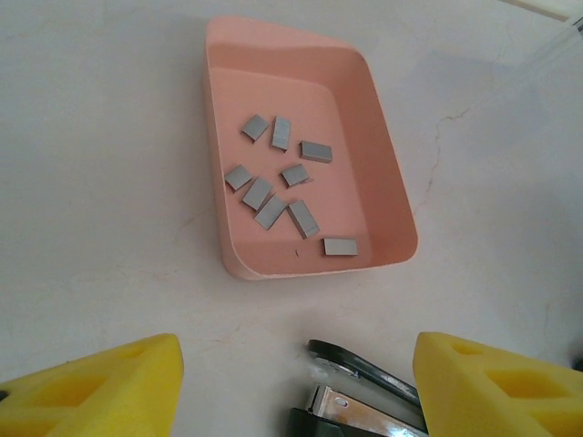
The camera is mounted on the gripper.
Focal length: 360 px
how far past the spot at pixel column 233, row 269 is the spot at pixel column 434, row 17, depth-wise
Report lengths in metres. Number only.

0.237

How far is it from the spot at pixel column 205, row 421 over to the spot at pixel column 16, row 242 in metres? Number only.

0.135

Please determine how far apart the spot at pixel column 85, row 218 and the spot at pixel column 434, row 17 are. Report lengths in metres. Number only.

0.458

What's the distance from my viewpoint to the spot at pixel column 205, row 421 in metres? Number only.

0.189

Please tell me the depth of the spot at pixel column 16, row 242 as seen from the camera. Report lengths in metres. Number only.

0.182

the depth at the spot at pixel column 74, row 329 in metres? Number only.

0.179

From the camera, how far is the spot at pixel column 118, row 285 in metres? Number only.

0.195

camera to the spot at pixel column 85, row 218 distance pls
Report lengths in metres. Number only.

0.199

